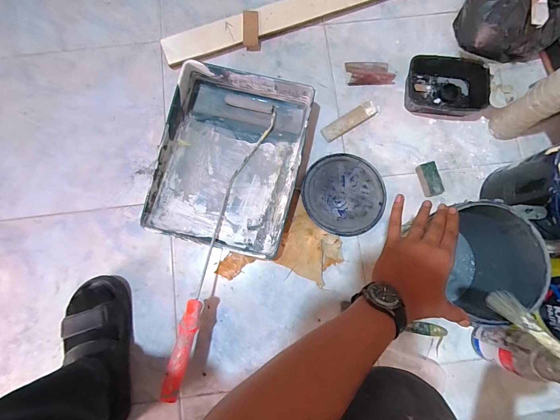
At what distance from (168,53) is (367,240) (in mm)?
604

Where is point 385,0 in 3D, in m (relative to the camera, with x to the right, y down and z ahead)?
(0.259, -0.517, 0.734)

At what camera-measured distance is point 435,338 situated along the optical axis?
60.2cm

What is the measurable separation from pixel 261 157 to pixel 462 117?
1.544 feet

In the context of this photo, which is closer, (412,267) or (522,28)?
(412,267)

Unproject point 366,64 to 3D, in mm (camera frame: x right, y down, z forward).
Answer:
(199, -335, 683)

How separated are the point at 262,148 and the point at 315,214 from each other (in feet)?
0.598

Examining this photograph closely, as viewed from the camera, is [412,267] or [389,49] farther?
[389,49]

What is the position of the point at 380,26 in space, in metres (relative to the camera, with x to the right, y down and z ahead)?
(0.242, -0.445, 0.720)

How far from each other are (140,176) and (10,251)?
31.5cm

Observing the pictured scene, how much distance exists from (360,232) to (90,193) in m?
0.600

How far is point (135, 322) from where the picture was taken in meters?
0.594

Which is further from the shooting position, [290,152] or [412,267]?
[290,152]

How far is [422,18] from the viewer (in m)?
0.728

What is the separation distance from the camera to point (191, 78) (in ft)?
2.112

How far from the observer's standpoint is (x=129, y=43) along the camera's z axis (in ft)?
2.293

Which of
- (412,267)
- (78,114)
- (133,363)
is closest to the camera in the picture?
(412,267)

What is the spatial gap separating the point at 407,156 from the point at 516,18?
0.355 metres

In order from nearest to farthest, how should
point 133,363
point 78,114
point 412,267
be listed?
point 412,267, point 133,363, point 78,114

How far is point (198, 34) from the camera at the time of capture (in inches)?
26.29

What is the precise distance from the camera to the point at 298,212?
0.639 m

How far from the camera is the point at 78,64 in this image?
682 mm

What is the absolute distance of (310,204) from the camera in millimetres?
629
